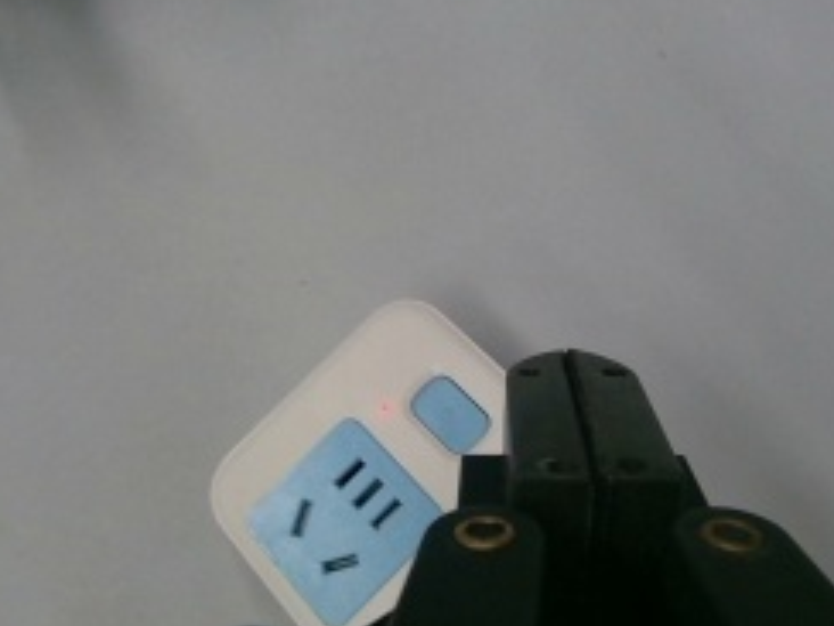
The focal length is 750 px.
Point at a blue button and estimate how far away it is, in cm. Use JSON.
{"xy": [449, 412], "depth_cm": 16.7}
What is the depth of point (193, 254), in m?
0.230
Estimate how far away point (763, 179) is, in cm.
20.2
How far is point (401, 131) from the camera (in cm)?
23.0
